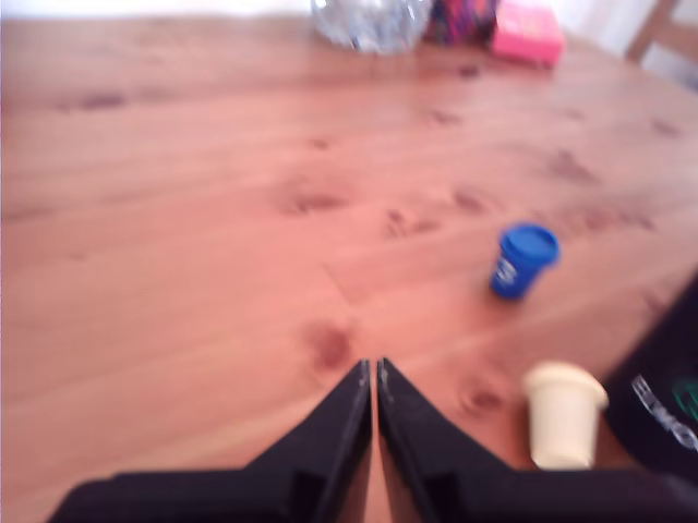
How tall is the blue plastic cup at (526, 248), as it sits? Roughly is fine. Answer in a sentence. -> I'd say 4 cm.
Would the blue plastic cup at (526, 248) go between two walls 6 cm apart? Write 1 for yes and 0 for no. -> 1
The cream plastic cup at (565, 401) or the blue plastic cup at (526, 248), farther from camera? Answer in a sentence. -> The blue plastic cup is the farther one.
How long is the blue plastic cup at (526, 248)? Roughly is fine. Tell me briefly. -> around 5 cm
